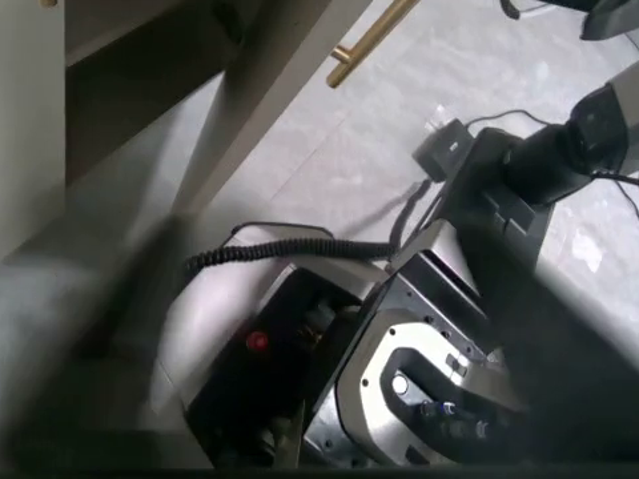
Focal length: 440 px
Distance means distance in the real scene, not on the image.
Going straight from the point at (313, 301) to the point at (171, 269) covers 30 centimeters.
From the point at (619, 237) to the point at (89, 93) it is 177 centimeters.
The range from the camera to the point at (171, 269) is 77 centimeters.
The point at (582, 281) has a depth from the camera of 144 centimeters.
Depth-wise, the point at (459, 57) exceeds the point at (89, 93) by 80 centimeters.
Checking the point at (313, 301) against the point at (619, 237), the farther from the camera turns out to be the point at (619, 237).
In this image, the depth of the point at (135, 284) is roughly 73 centimeters.
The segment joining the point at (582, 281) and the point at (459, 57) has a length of 83 centimeters.
